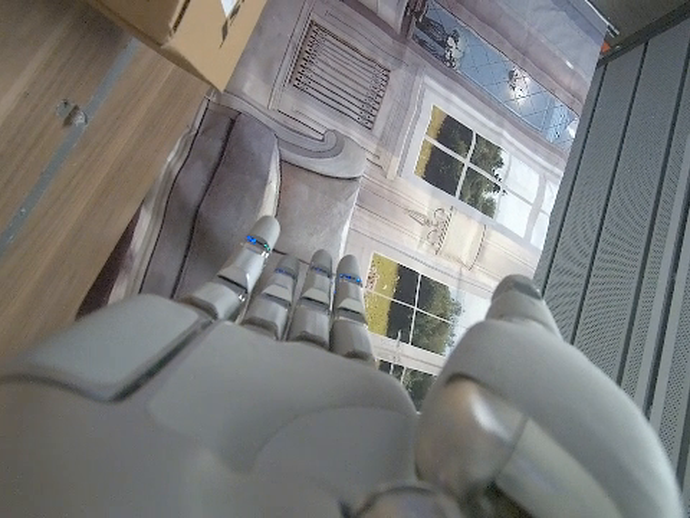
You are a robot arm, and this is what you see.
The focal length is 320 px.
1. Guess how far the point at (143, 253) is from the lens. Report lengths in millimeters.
552
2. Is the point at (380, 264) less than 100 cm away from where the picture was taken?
yes
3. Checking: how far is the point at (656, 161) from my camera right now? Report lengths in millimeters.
1263
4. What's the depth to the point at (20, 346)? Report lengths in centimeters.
39
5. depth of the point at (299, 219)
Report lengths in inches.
24
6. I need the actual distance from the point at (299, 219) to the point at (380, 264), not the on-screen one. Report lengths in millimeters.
190
